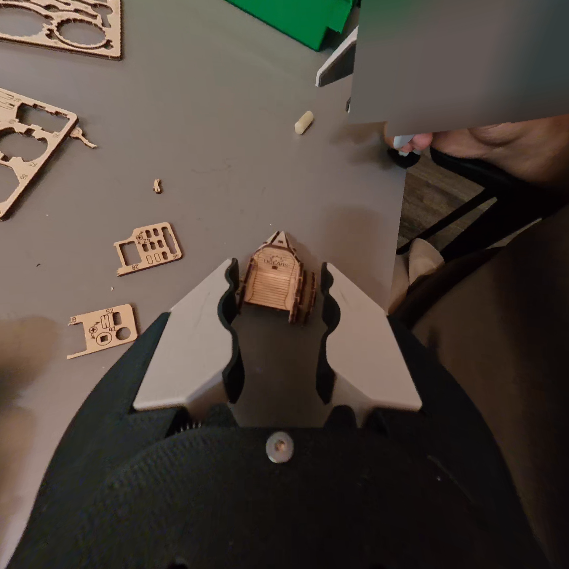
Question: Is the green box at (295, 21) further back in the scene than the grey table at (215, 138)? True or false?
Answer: true

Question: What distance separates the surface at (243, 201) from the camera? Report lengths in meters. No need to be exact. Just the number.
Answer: 0.19

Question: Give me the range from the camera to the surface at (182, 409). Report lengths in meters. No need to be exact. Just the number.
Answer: 0.06

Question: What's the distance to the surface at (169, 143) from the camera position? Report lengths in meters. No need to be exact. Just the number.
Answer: 0.19

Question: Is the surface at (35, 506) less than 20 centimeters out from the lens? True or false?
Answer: true

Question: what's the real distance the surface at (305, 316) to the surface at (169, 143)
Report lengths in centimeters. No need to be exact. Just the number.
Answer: 17

